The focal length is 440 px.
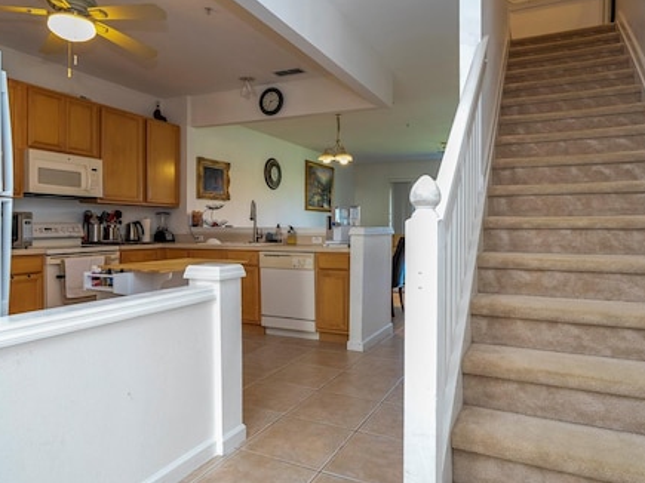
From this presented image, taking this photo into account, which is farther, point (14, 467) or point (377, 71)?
point (377, 71)

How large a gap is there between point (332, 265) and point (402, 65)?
2.12 meters

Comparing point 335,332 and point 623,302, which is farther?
point 335,332

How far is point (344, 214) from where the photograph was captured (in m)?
4.56

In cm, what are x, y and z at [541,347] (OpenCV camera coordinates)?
(93, 45, 190)

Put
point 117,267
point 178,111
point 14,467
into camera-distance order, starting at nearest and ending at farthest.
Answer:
point 14,467 → point 117,267 → point 178,111

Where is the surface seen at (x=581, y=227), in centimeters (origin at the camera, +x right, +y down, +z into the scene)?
(131, -7, 225)

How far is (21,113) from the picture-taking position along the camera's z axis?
360cm

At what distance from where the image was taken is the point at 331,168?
29.9 ft

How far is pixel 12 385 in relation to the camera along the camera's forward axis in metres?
1.24

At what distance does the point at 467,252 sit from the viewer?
2.02 meters

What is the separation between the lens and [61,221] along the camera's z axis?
426 cm

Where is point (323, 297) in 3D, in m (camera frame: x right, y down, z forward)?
(0.01, 0.50, 3.98)

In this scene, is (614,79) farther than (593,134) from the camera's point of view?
Yes

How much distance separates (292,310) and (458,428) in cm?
265

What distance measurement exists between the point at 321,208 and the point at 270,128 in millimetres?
2549

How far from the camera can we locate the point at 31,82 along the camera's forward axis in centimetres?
394

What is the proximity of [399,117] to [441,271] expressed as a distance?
5260 mm

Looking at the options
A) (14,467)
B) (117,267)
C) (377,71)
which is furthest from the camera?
(377,71)

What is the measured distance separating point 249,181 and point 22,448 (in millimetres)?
5484

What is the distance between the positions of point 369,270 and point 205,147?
2.93 metres

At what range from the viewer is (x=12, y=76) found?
3.78 meters

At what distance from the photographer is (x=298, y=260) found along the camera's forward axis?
410 cm
